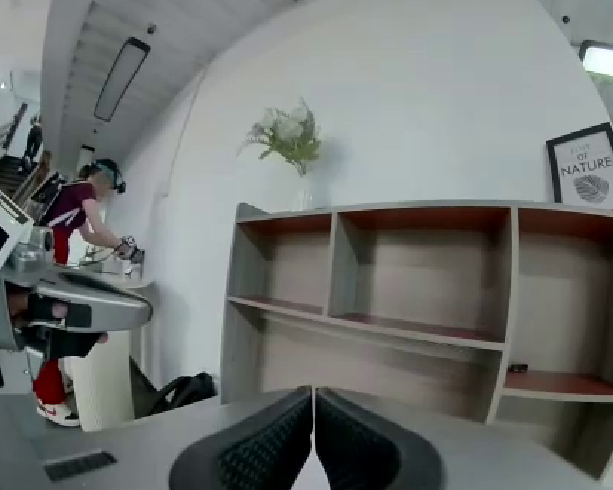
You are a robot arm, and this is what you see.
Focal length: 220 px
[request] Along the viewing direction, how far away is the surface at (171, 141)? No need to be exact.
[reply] 1.51 m
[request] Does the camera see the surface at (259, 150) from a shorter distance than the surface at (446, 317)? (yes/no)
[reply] no
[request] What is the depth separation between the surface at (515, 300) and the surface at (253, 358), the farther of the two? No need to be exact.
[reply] 0.39 m
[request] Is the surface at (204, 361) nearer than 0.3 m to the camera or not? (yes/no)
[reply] no
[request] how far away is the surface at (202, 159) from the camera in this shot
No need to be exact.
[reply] 1.11 m
